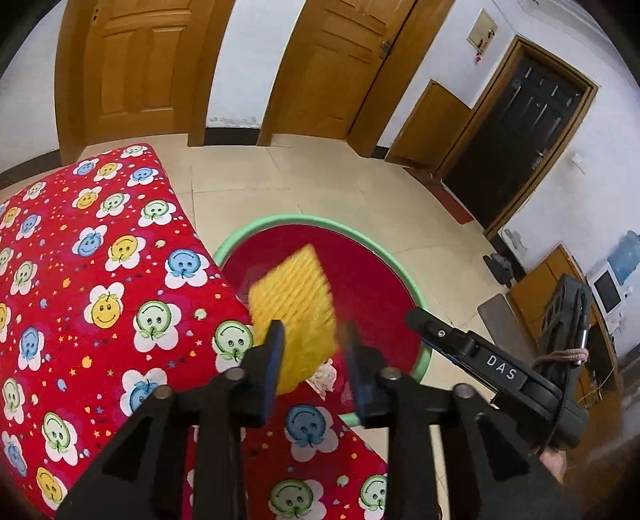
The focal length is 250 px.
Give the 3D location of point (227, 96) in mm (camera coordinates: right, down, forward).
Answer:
(-502, -944, 1079)

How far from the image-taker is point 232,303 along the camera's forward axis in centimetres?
16.9

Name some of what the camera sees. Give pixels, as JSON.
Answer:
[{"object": "red flowered cloth", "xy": [100, 299]}, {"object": "yellow foam mesh sleeve", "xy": [294, 304]}]

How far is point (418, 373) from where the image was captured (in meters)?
0.205

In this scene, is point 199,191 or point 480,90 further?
point 480,90

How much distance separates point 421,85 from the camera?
4.658 ft

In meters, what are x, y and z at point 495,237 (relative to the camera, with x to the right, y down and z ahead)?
(1.662, -0.255, 1.843)

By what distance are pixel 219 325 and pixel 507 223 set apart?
7.951ft

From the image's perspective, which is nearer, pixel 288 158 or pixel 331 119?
pixel 288 158

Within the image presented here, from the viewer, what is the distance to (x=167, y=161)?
107.8 centimetres

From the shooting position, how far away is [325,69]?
1.338 meters

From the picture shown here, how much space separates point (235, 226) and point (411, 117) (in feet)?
5.565

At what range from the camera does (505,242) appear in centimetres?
177.7

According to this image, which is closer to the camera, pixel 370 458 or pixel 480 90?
pixel 370 458

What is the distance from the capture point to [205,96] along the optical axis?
1011 mm

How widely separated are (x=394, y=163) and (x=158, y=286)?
2.327 m

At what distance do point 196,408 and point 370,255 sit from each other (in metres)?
0.288

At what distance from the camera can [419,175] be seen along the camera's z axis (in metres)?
2.121
